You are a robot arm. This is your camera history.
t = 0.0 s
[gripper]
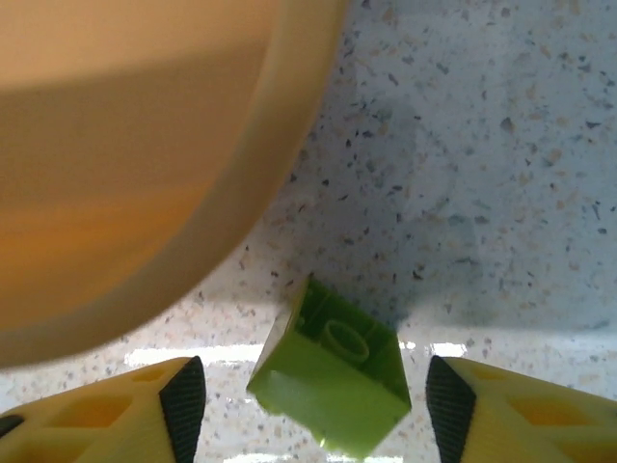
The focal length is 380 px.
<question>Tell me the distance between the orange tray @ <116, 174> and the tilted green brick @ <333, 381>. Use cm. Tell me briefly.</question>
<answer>Close to 8.0 centimeters.</answer>
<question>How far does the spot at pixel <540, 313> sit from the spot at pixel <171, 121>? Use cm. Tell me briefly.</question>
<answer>Roughly 11.3 centimeters.</answer>
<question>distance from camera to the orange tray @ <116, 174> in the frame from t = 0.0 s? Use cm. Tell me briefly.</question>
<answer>Approximately 10.5 centimeters.</answer>
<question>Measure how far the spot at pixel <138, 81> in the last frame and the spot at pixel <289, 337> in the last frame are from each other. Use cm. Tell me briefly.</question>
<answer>Looks like 7.6 centimeters.</answer>
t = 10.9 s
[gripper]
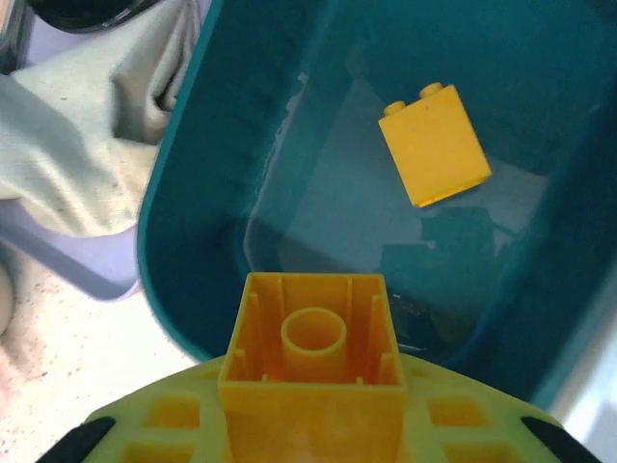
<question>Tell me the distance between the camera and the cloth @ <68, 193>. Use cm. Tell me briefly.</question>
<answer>Maybe 22.8 centimeters.</answer>
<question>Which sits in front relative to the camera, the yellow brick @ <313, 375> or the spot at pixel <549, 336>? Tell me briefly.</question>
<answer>That's the yellow brick @ <313, 375>.</answer>
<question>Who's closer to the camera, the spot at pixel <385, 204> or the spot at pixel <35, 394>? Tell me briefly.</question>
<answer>The spot at pixel <385, 204> is closer.</answer>
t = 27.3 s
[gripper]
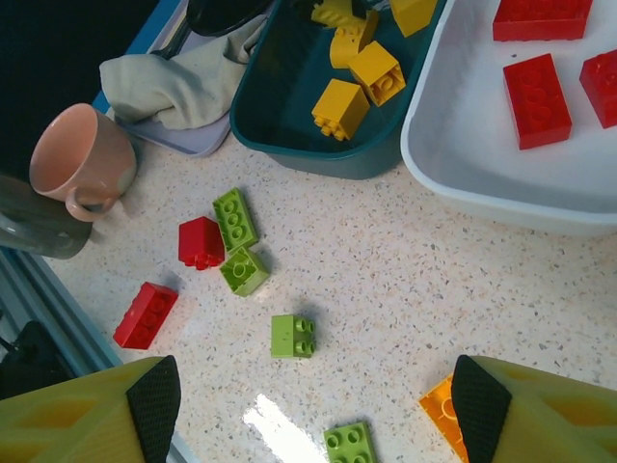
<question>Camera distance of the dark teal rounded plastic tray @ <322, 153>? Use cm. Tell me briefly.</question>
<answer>Around 28.1 centimeters.</answer>
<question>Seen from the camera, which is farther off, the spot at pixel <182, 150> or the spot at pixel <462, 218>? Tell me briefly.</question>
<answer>It's the spot at pixel <182, 150>.</answer>
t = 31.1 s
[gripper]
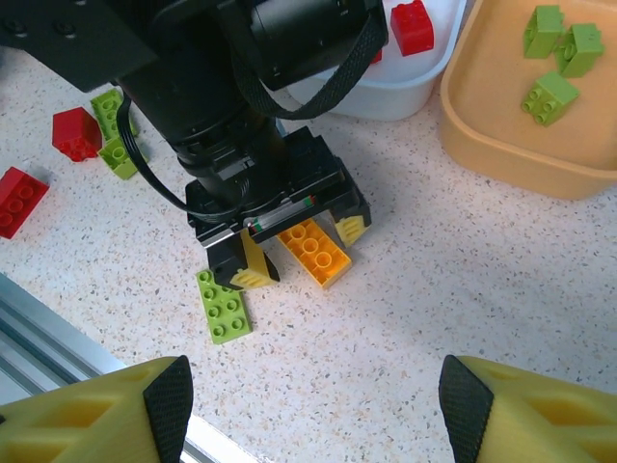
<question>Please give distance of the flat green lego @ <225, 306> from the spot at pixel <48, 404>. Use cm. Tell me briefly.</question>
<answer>Roughly 24.4 centimeters.</answer>
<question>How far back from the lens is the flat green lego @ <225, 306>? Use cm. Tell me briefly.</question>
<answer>The camera is 30.8 centimeters from the flat green lego @ <225, 306>.</answer>
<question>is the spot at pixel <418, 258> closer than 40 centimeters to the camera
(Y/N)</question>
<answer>Y</answer>
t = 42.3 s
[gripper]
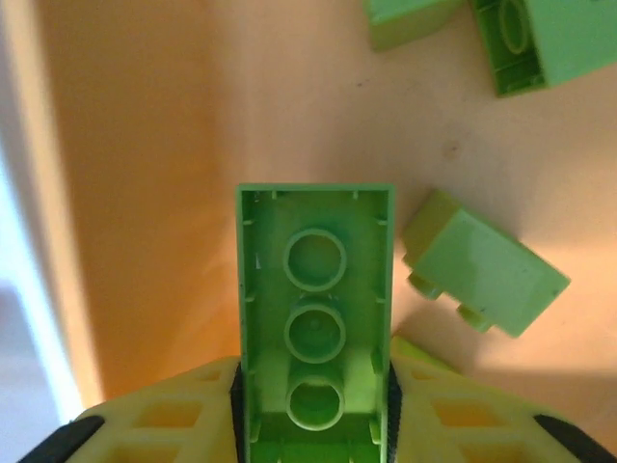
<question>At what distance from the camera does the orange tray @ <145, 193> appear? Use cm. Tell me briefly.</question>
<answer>Close to 8.6 centimeters.</answer>
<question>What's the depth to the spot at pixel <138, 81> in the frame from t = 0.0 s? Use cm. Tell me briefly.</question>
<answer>About 9.8 centimeters.</answer>
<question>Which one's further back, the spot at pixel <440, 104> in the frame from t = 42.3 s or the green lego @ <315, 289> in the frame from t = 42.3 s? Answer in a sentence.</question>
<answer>The spot at pixel <440, 104> in the frame from t = 42.3 s is further.</answer>
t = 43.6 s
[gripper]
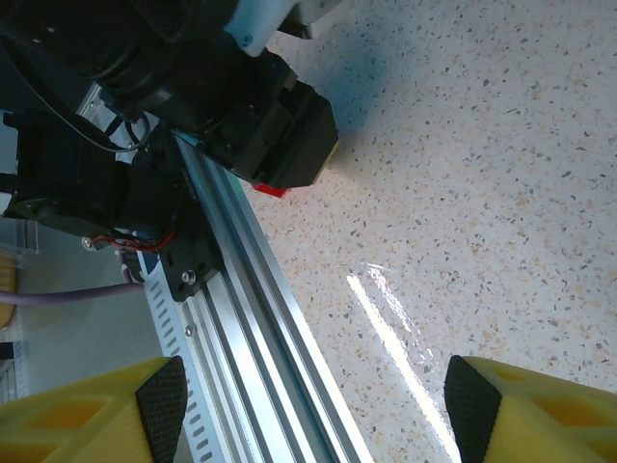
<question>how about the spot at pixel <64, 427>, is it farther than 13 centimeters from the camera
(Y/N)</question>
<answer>N</answer>
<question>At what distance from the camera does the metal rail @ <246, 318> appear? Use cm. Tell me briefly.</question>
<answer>Roughly 31.8 centimeters from the viewpoint.</answer>
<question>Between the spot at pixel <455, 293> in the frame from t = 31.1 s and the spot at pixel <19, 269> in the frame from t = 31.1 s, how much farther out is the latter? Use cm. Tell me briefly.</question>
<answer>The gap is 5.9 centimeters.</answer>
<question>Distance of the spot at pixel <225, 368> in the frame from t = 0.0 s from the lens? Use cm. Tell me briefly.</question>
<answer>Roughly 12.0 centimeters from the viewpoint.</answer>
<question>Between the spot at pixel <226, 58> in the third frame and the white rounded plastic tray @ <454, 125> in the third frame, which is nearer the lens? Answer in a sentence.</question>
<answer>That would be the white rounded plastic tray @ <454, 125> in the third frame.</answer>
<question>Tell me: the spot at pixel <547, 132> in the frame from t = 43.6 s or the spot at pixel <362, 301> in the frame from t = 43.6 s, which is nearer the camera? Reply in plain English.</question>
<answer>The spot at pixel <547, 132> in the frame from t = 43.6 s, by the look of it.</answer>
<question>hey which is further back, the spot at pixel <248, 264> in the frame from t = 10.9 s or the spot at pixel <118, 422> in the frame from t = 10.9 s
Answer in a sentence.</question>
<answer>The spot at pixel <248, 264> in the frame from t = 10.9 s is further away.</answer>
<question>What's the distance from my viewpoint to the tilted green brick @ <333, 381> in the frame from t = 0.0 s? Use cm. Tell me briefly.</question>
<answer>It's roughly 7.9 centimeters from the lens.</answer>
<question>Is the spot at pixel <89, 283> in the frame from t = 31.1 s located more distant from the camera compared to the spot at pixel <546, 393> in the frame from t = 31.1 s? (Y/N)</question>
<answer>Y</answer>
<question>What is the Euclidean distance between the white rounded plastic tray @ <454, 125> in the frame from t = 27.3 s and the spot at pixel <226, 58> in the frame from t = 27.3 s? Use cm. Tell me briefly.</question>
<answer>Estimated: 24.6 centimeters.</answer>
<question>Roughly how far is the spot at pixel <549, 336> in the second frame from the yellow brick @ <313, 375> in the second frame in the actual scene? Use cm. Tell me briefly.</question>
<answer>Straight line: 8.8 centimeters.</answer>
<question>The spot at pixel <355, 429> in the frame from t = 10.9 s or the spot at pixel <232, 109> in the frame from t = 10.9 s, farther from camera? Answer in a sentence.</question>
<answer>The spot at pixel <232, 109> in the frame from t = 10.9 s is further away.</answer>
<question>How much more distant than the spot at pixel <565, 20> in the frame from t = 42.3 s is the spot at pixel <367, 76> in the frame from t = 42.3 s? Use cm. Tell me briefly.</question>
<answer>3.7 centimeters behind.</answer>
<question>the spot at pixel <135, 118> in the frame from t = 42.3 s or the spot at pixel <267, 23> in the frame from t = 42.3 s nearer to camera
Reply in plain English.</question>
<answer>The spot at pixel <135, 118> in the frame from t = 42.3 s, it seems.</answer>
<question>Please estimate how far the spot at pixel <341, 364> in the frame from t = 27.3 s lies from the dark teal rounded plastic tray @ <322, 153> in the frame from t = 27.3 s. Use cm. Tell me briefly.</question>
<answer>About 16.2 centimeters.</answer>
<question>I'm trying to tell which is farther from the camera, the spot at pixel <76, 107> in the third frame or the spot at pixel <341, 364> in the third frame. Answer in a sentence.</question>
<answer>That would be the spot at pixel <76, 107> in the third frame.</answer>
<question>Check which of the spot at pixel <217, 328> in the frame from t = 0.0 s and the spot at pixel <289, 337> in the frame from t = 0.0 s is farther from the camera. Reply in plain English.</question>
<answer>Farther: the spot at pixel <217, 328> in the frame from t = 0.0 s</answer>
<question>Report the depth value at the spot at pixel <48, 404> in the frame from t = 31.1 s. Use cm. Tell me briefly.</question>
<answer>6.7 centimeters from the camera.</answer>
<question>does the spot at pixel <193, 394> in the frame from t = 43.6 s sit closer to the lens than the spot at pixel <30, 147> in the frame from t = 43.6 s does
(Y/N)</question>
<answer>N</answer>
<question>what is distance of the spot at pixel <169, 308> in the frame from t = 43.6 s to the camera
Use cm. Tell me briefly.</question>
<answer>I'd estimate 38.3 centimeters.</answer>
